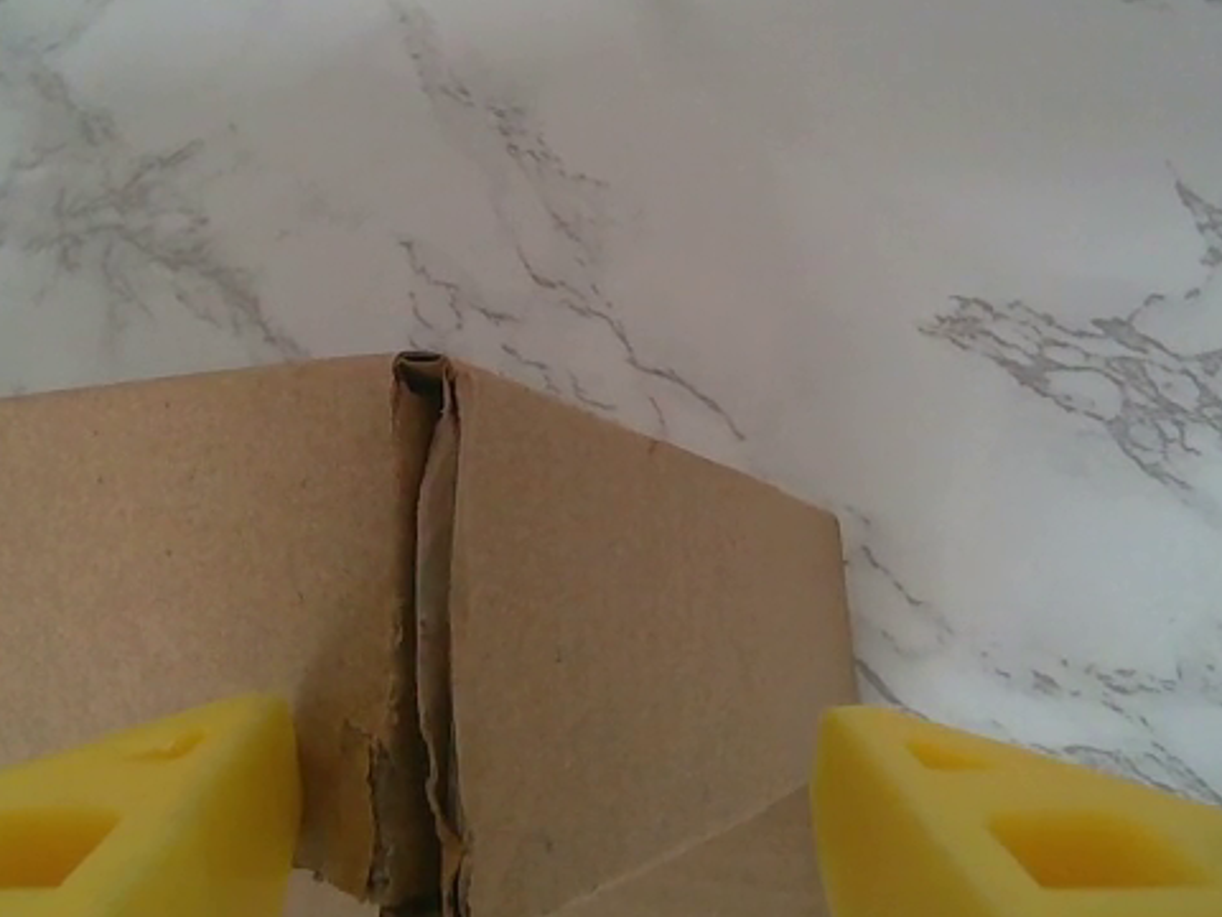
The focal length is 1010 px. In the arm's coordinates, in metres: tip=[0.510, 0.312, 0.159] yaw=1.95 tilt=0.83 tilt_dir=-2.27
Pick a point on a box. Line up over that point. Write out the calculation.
Box: at (604, 612)
Where the gripper would land: (645, 735)
Gap right in the picture: about -0.005 m
Gap up in the picture: about 0.013 m
Picture right, in the arm's axes = (cos(yaw), sin(yaw)) = (cos(1.95), sin(1.95)) = (-0.370, 0.929)
Picture up, in the arm's axes = (-sin(yaw), cos(yaw)) = (-0.929, -0.370)
Move = gap right * picture right + gap up * picture up = -0.005 * (-0.370, 0.929) + 0.013 * (-0.929, -0.370) = (-0.010, -0.009) m
Goal = tip + move = (0.510, 0.312) + (-0.010, -0.009) = (0.500, 0.303) m
Length of the move = sqrt((-0.010)^2 + (-0.009)^2) = 0.013 m
Lined up before the move (within 0.02 m)? 0.013 < 0.02, so yes
